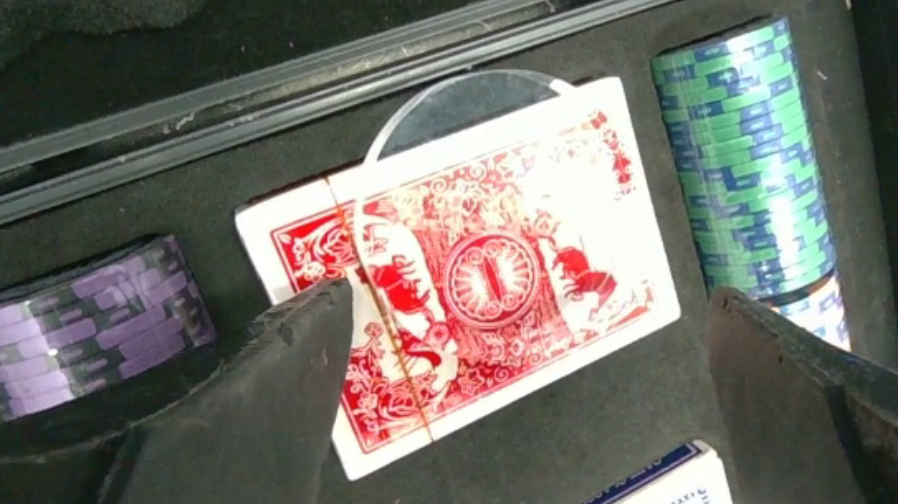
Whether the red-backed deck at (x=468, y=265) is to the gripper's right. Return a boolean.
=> false
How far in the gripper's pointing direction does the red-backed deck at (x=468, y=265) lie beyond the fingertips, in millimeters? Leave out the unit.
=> 11
